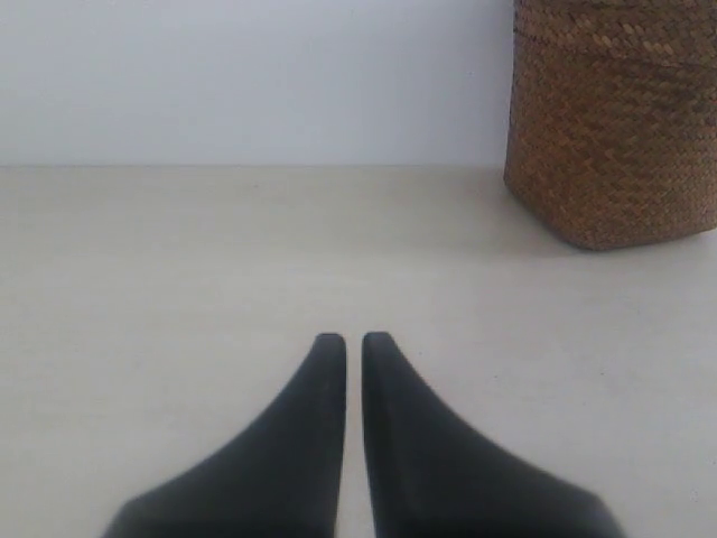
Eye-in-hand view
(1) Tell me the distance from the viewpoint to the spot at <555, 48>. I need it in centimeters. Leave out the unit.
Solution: 45.6
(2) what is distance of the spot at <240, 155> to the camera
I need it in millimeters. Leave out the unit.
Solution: 671
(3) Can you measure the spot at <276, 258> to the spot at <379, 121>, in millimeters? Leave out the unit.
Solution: 243
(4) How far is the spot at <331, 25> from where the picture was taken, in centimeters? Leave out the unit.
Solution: 59.4
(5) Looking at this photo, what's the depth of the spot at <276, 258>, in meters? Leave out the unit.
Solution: 0.498
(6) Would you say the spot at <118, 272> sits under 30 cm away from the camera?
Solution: nope
